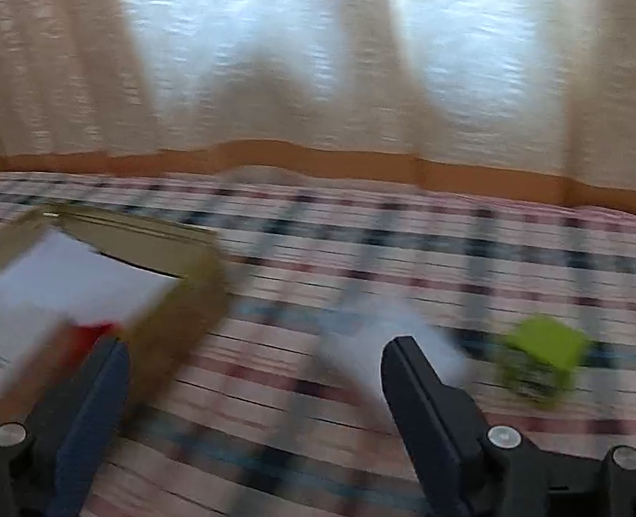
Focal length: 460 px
distance from camera to point x=145, y=345?
Relative to the camera, point x=145, y=345 sits at a depth of 0.220m.
Please determine whether point x=38, y=337 is closer to the camera than point x=424, y=210. (Y/N)
Y
From the camera's point of view, is point x=559, y=132 more than 0.2m away? (Y/N)
Y
Given point x=610, y=80 and point x=285, y=28, return the one farther from the camera.
Measured from the camera, the farther of point x=610, y=80 and point x=285, y=28 is point x=285, y=28.
How far apart are point x=424, y=210 and point x=285, y=28 in real space, point to point?
Measured point to point, point x=424, y=210 and point x=285, y=28 are 0.210m apart.
How far from the camera would you say point x=619, y=67 is?
Measured from the camera, point x=619, y=67 is 0.308m away.
